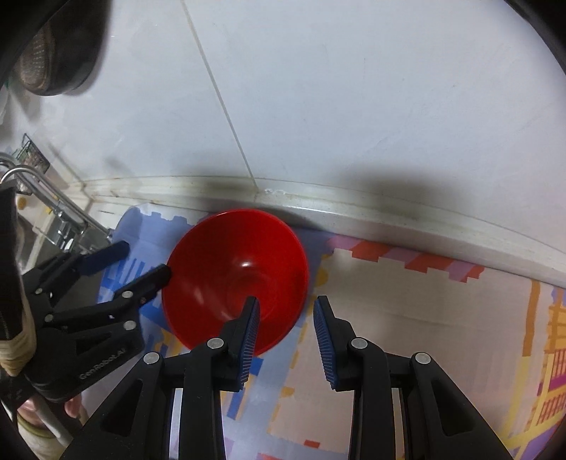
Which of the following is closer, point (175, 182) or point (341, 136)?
point (341, 136)

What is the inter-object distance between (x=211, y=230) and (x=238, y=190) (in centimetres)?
5.8

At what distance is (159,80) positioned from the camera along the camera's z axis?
11.0 centimetres

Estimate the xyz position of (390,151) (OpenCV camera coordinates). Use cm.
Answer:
(7.1, -6.2, 12.6)

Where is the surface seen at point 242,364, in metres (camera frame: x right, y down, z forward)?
(-0.017, 0.047, 0.075)

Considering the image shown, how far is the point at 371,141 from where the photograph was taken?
125 mm

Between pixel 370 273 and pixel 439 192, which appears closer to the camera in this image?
pixel 439 192

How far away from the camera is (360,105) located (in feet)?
0.34

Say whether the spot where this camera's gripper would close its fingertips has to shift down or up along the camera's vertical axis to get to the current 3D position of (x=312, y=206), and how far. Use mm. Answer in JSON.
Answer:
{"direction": "up", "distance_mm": 70}

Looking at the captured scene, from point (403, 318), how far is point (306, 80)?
19.7 centimetres

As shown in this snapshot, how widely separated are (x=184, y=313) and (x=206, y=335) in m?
0.03

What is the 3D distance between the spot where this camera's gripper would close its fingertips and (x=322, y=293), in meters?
0.07

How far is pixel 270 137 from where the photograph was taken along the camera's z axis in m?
0.15

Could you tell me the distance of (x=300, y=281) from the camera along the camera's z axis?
0.491 feet

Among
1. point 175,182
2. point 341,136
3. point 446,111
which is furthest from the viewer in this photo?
point 175,182

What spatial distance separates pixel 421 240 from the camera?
0.570 feet

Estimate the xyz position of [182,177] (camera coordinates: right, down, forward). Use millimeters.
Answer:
(-123, -78, 228)

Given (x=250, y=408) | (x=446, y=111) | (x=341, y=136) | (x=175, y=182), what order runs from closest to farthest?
(x=446, y=111) < (x=341, y=136) < (x=250, y=408) < (x=175, y=182)

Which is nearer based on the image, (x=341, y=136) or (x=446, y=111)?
(x=446, y=111)

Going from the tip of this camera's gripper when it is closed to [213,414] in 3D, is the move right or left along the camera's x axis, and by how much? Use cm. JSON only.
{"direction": "left", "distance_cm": 2.2}

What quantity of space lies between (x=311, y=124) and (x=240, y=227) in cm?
10.2

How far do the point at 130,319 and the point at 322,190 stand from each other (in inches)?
7.01

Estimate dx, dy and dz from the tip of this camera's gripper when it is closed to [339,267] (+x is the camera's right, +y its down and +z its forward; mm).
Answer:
(48, -15, 68)

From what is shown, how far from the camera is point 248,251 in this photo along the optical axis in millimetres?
196

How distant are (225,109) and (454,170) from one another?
0.556 feet

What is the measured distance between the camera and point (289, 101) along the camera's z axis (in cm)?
11.6

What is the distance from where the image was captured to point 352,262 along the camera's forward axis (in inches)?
7.71
